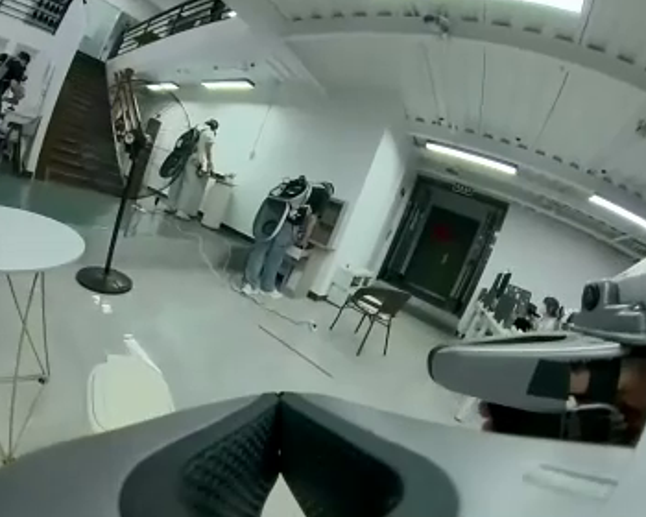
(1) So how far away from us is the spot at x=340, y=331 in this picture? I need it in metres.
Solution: 2.84 meters
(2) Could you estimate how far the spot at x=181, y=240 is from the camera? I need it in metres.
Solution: 2.59 meters
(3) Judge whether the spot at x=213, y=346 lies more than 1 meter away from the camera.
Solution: yes
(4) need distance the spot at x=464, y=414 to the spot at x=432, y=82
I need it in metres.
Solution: 3.28 meters
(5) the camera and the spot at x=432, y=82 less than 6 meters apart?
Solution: yes
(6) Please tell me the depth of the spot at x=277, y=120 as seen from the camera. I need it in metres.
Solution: 3.95 meters
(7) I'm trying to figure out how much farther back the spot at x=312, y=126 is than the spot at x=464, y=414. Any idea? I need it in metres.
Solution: 1.73 meters
